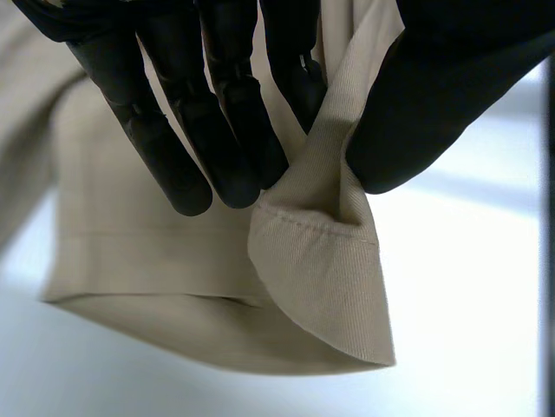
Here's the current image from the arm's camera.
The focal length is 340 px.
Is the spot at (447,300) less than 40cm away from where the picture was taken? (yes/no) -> Yes.
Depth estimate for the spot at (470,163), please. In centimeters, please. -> 31cm.
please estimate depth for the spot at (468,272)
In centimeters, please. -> 30cm.
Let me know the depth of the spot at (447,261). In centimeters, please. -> 30cm.
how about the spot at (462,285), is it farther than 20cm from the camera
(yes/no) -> Yes.
